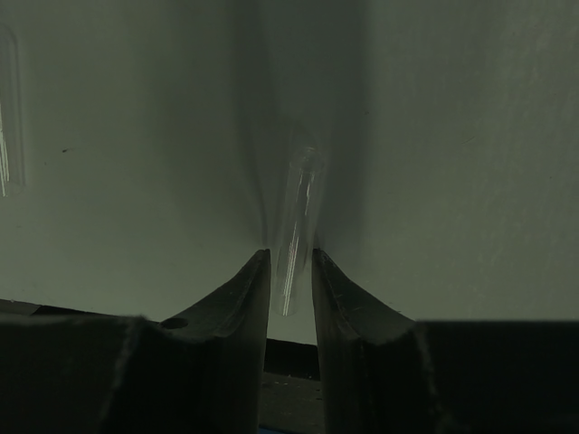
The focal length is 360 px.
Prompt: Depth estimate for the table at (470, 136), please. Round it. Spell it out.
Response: eleven centimetres

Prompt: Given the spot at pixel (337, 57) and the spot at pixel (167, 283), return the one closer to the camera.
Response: the spot at pixel (337, 57)

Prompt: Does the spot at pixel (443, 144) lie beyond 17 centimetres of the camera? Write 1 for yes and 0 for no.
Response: 0

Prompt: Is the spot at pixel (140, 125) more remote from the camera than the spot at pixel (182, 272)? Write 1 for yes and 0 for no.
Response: 0

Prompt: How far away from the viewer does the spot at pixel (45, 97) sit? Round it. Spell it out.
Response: fifteen centimetres

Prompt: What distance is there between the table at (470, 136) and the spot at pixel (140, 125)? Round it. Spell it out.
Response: twelve centimetres

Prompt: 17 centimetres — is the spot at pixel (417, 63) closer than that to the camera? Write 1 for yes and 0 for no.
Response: 1

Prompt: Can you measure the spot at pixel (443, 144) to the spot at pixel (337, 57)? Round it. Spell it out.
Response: four centimetres

